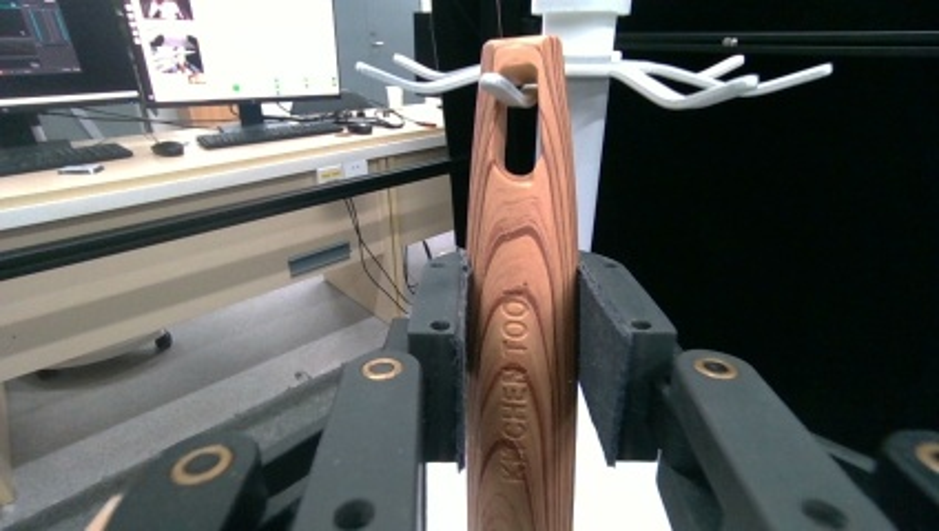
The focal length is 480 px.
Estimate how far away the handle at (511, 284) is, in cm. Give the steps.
True span ≈ 2.1 cm
Endpoints: (472, 284), (574, 284)
Span in pixels = 574 - 472 = 102 px
Depth = focal length × true span / span in pixels = 480 × 2.1 / 102 = 9.9 cm
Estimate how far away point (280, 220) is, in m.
1.502
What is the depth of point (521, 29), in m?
1.340
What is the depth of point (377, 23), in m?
4.072
